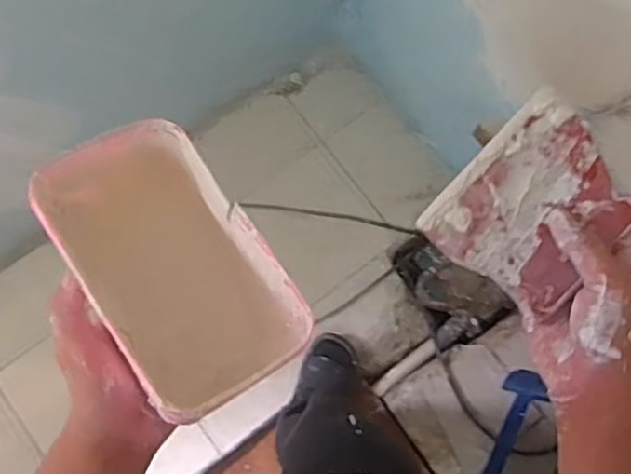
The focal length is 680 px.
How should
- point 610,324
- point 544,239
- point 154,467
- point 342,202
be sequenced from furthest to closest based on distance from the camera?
point 342,202, point 154,467, point 544,239, point 610,324

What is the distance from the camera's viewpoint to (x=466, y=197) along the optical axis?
0.439 m

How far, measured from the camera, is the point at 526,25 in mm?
1050

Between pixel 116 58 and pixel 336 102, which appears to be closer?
pixel 116 58

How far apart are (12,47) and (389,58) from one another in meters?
0.777

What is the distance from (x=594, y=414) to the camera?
404 mm

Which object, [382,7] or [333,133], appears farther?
[333,133]

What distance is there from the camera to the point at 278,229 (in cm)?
154.2

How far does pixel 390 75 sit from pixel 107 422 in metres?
1.209

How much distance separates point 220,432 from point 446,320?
1.783ft

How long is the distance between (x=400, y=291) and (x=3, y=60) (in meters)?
0.918

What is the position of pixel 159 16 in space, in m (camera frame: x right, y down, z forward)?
(-0.254, -0.360, 1.118)

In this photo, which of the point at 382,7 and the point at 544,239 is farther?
the point at 382,7

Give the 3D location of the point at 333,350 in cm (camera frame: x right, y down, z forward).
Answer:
(3.9, 24.5, 147.7)

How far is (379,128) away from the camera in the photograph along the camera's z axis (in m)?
1.635

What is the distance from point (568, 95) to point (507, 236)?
0.684 meters

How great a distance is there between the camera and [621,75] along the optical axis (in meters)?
0.919

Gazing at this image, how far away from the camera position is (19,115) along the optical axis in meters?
1.099

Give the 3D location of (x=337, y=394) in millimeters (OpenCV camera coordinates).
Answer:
(47, 336, 1460)

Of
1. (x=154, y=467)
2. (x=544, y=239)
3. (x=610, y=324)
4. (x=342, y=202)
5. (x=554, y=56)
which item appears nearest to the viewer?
(x=610, y=324)

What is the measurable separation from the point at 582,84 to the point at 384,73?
0.593m

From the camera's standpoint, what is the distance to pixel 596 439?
1.327ft

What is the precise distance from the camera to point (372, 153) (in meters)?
1.599
